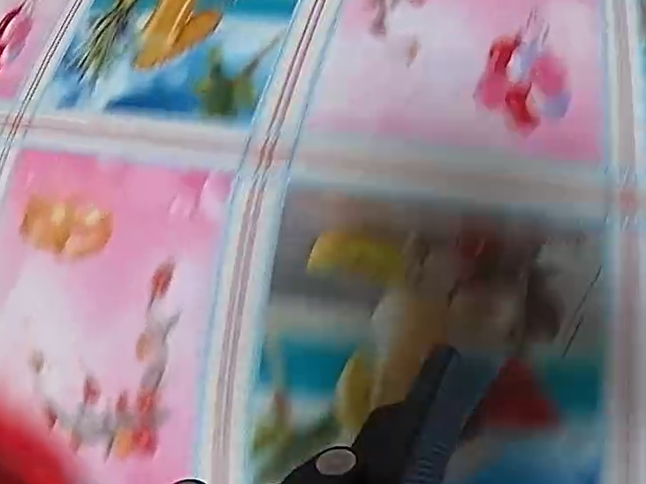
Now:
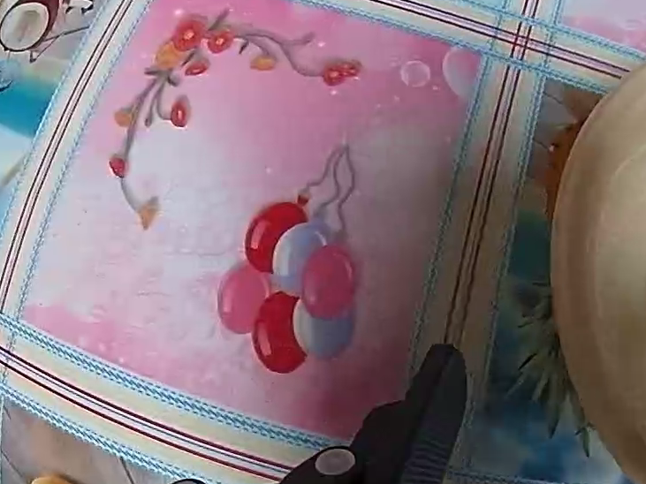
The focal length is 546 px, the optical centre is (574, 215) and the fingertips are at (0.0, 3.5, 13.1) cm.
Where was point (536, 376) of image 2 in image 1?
out of view
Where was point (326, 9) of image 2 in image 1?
out of view
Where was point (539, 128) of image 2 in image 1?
[642, 1]
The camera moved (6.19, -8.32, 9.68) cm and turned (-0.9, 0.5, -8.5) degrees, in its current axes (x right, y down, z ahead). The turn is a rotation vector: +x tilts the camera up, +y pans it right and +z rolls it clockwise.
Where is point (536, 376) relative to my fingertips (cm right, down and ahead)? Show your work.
Match in image 1: out of view, so can't triangulate
Depth by eye ≈ 14.9 cm
Right of the camera = (x - centre x) × depth / focal length = (536 - 574) × 14.9 / 546 = -1.0 cm
Down from the camera = (y - centre y) × depth / focal length = (376 - 215) × 14.9 / 546 = 4.4 cm
From the fingertips = (right, down, depth) - fingertips = (-1.0, 4.4, 14.9) - (0.0, 3.5, 13.1) = (-1.0, 0.9, 1.8) cm
Between the fingers? no
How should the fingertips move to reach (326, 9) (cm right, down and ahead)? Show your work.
Match in image 1: out of view, so can't triangulate
Depth by eye ≈ 15.9 cm
Right of the camera ≈ -8.3 cm
Down from the camera ≈ -6.9 cm
From the fingertips = (right, down, depth) - fingertips = (-8.3, -6.9, 15.9) - (0.0, 3.5, 13.1) = (-8.3, -10.4, 2.8) cm
Between the fingers? no
